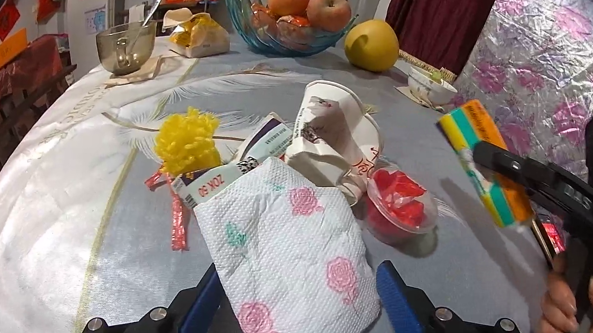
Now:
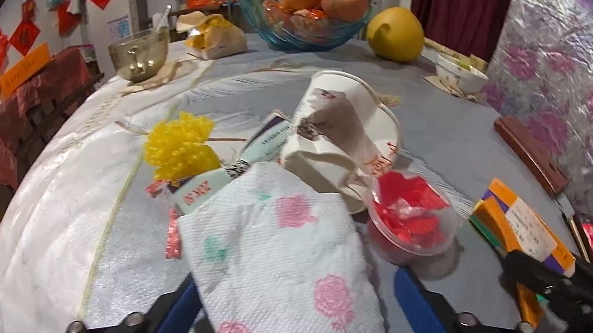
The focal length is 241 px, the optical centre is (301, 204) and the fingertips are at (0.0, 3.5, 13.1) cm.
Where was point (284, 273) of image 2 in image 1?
[299, 255]
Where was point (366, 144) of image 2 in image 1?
[353, 148]
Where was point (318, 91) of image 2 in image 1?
[316, 99]
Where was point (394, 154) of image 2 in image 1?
[376, 158]
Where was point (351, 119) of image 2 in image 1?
[342, 125]
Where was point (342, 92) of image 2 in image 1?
[336, 101]
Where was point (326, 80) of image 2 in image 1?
[321, 89]
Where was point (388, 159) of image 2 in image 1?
[372, 162]
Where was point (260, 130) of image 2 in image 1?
[259, 130]
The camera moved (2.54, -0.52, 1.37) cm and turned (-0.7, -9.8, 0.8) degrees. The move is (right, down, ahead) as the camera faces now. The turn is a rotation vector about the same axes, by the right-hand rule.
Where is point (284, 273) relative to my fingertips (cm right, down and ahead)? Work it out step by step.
Same point in image 1: (299, 255)
Lens distortion: small
With the camera's turn undone = (299, 255) rotated by (0.7, 9.8, -0.8) degrees = (341, 252)
Shift in x = 341 - 284 = 57 px
Pixels from centre = 341 - 301 = 40 px
Depth = (focal length * move right - pixels from centre * move ahead) / shift = (241 * 2.54 - 40 * 1.37) / 57 = (612.14 - 54.8) / 57 = 557.34 / 57 = 9.8 cm
Right of the camera = (x - centre x) * depth / focal length = (284 - 301) * 9.8 / 241 = -0.7 cm
Down from the camera = (y - centre y) * depth / focal length = (273 - 204) * 9.8 / 241 = 2.8 cm
From the fingertips = (right, down, depth) - fingertips = (-0.7, 2.8, 9.8) - (0.0, 3.5, 13.1) = (-0.7, -0.7, -3.3) cm
Is that point where the fingertips would close? maybe
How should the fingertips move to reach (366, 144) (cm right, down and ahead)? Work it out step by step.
Same point in image 1: (353, 148)
Lens distortion: small
With the camera's turn undone = (353, 148) rotated by (0.7, 9.8, -0.8) degrees = (398, 141)
Shift in x = 398 - 366 = 32 px
Pixels from centre = 398 - 301 = 97 px
Depth = (focal length * move right - pixels from centre * move ahead) / shift = (241 * 2.54 - 97 * 1.37) / 32 = (612.14 - 132.89) / 32 = 479.25 / 32 = 15.0 cm
Right of the camera ≈ 4.2 cm
Down from the camera ≈ -3.9 cm
From the fingertips = (right, down, depth) - fingertips = (4.2, -3.9, 15.0) - (0.0, 3.5, 13.1) = (4.2, -7.4, 1.9) cm
Is that point where the fingertips would close? no
